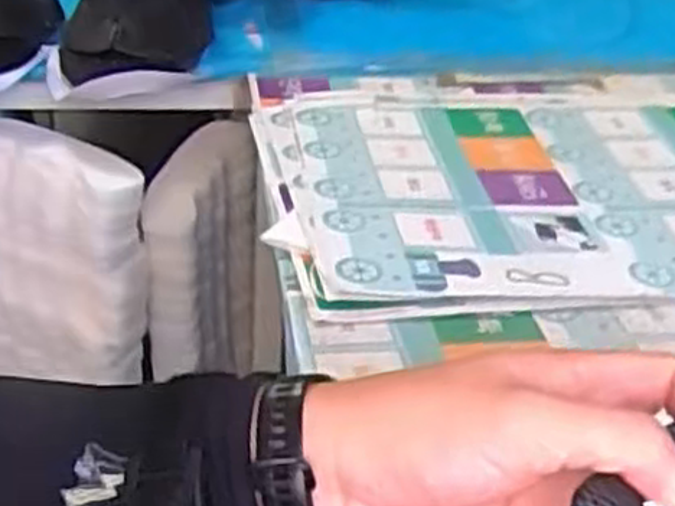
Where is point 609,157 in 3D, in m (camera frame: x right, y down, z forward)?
(0.295, -0.104, 1.165)

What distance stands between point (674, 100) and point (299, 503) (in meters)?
1.076

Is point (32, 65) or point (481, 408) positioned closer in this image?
point (481, 408)

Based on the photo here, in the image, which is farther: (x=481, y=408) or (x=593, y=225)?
(x=593, y=225)

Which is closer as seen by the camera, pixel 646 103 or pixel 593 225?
pixel 593 225

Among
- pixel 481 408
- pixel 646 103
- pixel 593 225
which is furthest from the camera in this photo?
pixel 646 103

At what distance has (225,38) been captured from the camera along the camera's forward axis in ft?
4.648

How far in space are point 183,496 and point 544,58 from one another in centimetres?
114.2

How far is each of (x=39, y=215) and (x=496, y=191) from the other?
558mm

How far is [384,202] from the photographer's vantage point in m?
1.013

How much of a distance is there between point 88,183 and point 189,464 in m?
0.881

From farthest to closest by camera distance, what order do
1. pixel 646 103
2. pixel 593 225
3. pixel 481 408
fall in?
pixel 646 103 > pixel 593 225 > pixel 481 408

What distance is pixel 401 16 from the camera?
4.962ft

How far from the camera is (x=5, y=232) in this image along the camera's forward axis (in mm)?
1309

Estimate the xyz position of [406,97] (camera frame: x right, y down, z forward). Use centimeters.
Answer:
(8.0, -18.7, 126.1)

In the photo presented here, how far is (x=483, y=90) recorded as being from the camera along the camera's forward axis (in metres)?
1.295

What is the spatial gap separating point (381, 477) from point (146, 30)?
3.387 ft

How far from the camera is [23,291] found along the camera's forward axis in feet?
4.656

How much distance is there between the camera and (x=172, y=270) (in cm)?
132.1

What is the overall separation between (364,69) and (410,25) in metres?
0.195

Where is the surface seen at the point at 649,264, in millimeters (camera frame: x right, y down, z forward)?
(280, 11, 960)

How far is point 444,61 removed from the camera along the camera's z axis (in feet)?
4.430

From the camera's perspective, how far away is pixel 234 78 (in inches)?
52.26
